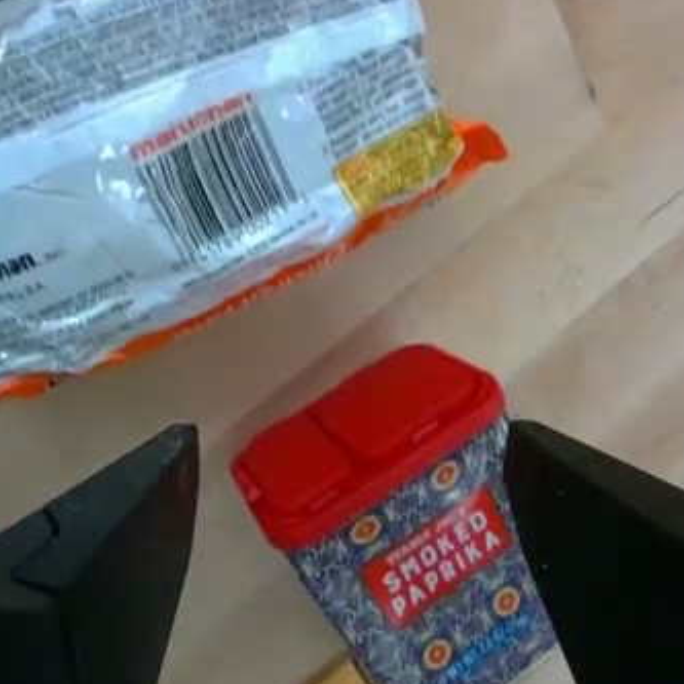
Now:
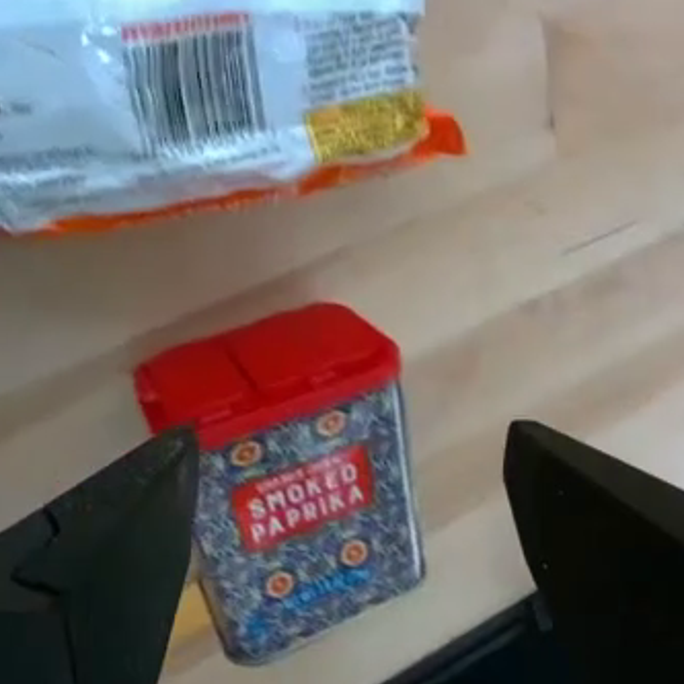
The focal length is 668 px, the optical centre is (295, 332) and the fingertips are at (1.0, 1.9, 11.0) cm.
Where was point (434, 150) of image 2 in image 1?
[475, 163]
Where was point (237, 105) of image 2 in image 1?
[262, 185]
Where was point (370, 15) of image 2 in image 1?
[372, 52]
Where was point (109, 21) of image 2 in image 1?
[115, 146]
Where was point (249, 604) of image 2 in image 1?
[411, 683]
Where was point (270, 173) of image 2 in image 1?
[313, 240]
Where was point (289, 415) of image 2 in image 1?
[401, 479]
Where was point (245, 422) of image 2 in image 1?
[356, 498]
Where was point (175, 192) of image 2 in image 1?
[224, 287]
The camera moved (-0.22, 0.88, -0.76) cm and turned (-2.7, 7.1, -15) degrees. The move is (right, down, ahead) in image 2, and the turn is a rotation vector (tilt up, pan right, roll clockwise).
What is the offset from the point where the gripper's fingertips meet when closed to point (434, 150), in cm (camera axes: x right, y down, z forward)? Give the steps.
Same point in image 1: (475, 163)
Lens distortion: small
With the camera's turn undone = (475, 163) rotated by (2.7, -7.1, 15) degrees = (432, 176)
Parallax in y = 176 - 150 = 26 px
Pixels from centre = 176 - 332 = -156 px
Depth = (focal length * move down - pixels from centre * move ahead) / parallax = (668 * 0.88 - (-156) * (-0.76)) / 26 = (587.84 - 118.56) / 26 = 469.28 / 26 = 18.0 cm
Right of the camera = (x - centre x) * depth / focal length = (434 - 295) * 18.0 / 668 = 3.7 cm
Down from the camera = (y - centre y) * depth / focal length = (150 - 332) * 18.0 / 668 = -4.9 cm
From the fingertips = (right, down, depth) - fingertips = (3.7, -4.9, 18.0) - (1.0, 1.9, 11.0) = (2.7, -6.8, 7.0) cm
Is that point where the fingertips would close? no
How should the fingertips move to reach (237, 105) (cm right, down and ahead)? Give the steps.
Same point in image 1: (262, 185)
Lens distortion: small
With the camera's turn undone = (262, 185) rotated by (2.7, -7.1, 15) degrees = (223, 136)
Parallax in y = 136 - 105 = 31 px
Pixels from centre = 136 - 332 = -196 px
Depth = (focal length * move down - pixels from centre * move ahead) / parallax = (668 * 0.88 - (-196) * (-0.76)) / 31 = (587.84 - 148.96) / 31 = 438.88 / 31 = 14.2 cm
Right of the camera = (x - centre x) * depth / focal length = (237 - 295) * 14.2 / 668 = -1.2 cm
Down from the camera = (y - centre y) * depth / focal length = (105 - 332) * 14.2 / 668 = -4.8 cm
From the fingertips = (right, down, depth) - fingertips = (-1.2, -4.8, 14.2) - (1.0, 1.9, 11.0) = (-2.2, -6.7, 3.2) cm
Is that point where the fingertips would close? no
